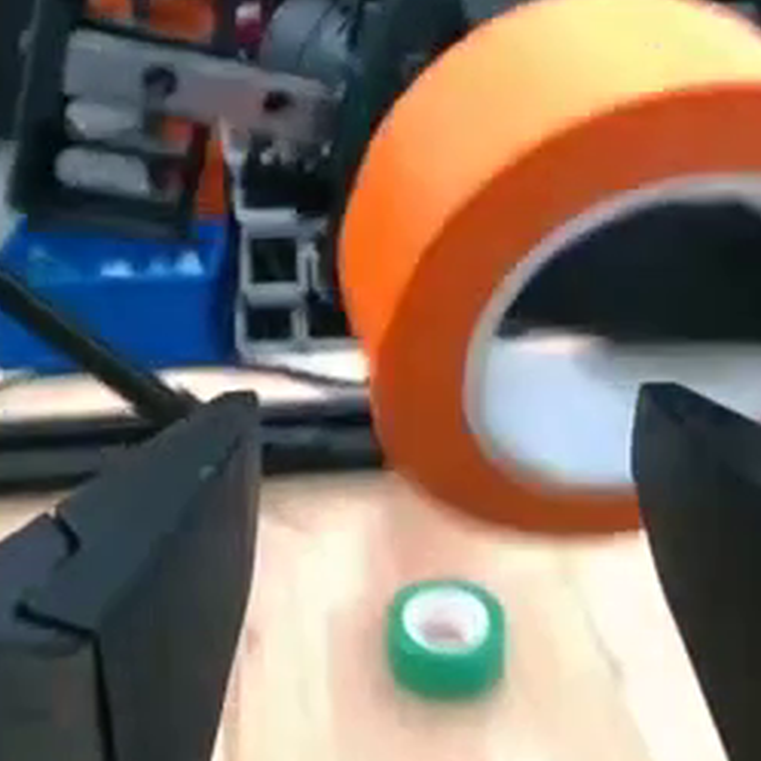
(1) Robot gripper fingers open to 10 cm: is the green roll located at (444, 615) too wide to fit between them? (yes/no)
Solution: No
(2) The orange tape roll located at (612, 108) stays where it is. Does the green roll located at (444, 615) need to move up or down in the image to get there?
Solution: Up
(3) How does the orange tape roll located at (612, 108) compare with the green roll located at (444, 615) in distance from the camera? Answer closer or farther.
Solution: Closer
